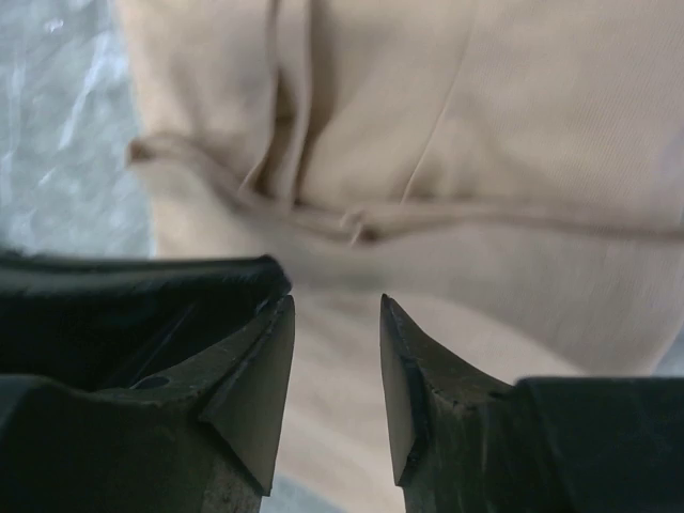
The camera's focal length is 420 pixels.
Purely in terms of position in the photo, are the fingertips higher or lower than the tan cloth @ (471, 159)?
lower

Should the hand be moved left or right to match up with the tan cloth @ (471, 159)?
right

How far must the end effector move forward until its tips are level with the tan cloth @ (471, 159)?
about 3.6 cm

